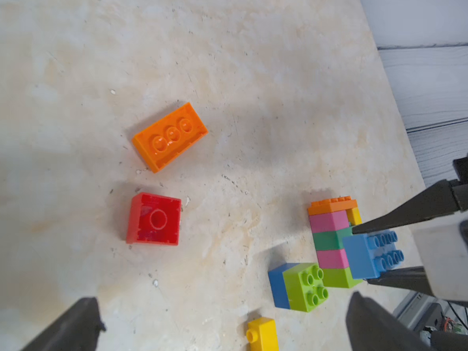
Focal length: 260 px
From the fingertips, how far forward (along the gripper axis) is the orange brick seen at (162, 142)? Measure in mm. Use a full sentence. Along the tool axis, the orange brick seen at (162, 142) sits beyond the tool tip by 133 mm.
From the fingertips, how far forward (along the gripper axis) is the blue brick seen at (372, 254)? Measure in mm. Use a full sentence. Along the tool axis, the blue brick seen at (372, 254) sits beyond the tool tip by 88 mm.
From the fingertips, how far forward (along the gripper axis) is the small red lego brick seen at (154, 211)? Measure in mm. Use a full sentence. Along the tool axis, the small red lego brick seen at (154, 211) sits beyond the tool tip by 86 mm.
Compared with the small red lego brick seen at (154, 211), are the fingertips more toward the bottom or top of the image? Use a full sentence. The fingertips are closer to the bottom edge than the small red lego brick seen at (154, 211).
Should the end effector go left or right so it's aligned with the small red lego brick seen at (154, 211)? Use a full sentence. Measured against the claw, the small red lego brick seen at (154, 211) lies left.
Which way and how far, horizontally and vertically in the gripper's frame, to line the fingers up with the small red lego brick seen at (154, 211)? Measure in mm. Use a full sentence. Aligning the claw with the small red lego brick seen at (154, 211) in the gripper's frame takes 44 mm to the left and 28 mm down.
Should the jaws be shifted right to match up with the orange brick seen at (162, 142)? nope
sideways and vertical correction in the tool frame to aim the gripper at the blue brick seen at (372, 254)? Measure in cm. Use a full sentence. The in-plane displacement from the gripper axis to the blue brick seen at (372, 254) amounts to 11.9 cm to the right and 6.7 cm down.
